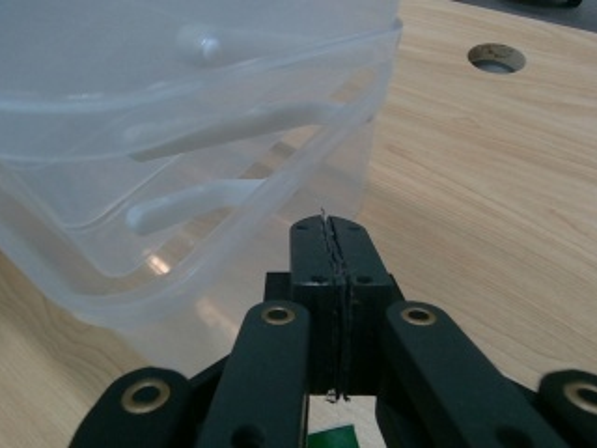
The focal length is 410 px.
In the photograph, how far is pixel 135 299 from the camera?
226 millimetres

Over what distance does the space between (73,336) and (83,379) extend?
27 millimetres

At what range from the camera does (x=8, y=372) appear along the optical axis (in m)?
0.216

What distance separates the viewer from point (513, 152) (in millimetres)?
298

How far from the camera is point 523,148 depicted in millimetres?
300

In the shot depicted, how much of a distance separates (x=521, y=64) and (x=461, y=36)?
0.066 m

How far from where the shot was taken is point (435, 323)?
0.071 metres

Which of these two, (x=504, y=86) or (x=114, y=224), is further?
(x=504, y=86)

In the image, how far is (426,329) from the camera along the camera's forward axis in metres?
0.069

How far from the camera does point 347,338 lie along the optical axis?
0.081 meters

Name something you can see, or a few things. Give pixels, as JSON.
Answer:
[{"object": "box", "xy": [129, 185]}]

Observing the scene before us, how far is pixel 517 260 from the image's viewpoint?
24.3 centimetres

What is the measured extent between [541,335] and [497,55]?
0.273m

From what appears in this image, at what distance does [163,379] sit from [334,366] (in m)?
0.036

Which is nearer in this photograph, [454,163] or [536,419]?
[536,419]

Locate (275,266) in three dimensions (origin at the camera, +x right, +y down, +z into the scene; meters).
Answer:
(-0.014, 0.026, 0.248)

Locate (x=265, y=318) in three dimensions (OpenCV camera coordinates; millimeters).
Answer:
(-6, 17, 72)
